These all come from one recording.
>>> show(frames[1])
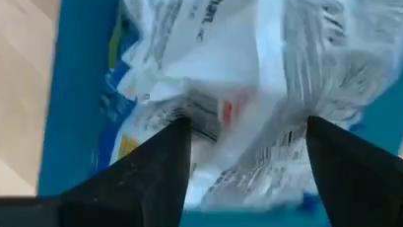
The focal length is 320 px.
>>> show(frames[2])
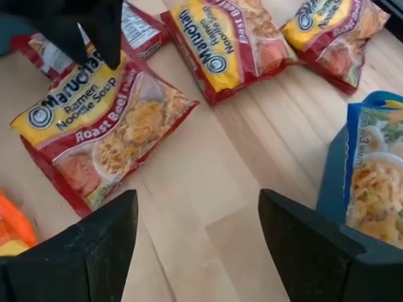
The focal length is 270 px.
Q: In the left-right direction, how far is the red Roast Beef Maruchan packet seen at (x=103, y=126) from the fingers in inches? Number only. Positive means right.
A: -2.9
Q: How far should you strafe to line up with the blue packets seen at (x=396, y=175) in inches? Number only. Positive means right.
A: 4.7
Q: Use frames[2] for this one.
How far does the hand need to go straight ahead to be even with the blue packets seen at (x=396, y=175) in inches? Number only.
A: 1.9
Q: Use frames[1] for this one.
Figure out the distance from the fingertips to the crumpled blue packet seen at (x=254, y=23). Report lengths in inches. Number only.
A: 1.5
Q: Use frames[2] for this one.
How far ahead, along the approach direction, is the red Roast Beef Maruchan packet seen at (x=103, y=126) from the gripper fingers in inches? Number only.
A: 5.3
